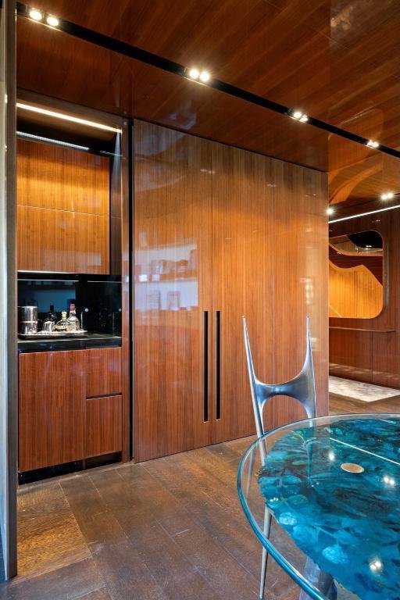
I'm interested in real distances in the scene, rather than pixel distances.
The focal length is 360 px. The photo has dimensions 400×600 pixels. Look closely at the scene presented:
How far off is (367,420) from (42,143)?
3.15 meters

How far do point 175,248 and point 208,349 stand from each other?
971 millimetres

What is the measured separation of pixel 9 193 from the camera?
1723mm

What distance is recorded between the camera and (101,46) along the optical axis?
2.12 m

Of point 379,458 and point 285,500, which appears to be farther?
point 379,458

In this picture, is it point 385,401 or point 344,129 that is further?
point 385,401

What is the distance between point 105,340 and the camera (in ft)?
9.43

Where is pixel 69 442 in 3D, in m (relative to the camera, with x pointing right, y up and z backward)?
(-0.98, -1.08, -2.71)

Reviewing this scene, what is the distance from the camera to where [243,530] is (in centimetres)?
206

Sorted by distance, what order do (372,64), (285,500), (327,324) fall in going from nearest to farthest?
(285,500) → (372,64) → (327,324)

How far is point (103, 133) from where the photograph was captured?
123 inches

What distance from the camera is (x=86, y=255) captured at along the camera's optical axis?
3234 mm

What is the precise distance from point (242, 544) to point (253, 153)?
3.27 m

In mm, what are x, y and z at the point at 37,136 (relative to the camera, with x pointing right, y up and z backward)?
(-1364, 1371, -3000)

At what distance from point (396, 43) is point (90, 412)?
10.6 ft

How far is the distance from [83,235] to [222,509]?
96.2 inches

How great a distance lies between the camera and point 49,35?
205 cm

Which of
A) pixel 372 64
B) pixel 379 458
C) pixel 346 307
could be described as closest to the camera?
pixel 379 458

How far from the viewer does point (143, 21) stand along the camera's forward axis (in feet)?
6.41

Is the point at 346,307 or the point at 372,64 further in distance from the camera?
the point at 346,307

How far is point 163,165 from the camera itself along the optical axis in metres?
3.10

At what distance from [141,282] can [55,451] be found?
143 cm

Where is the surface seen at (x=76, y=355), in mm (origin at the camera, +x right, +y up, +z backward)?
(-946, -421, -2736)
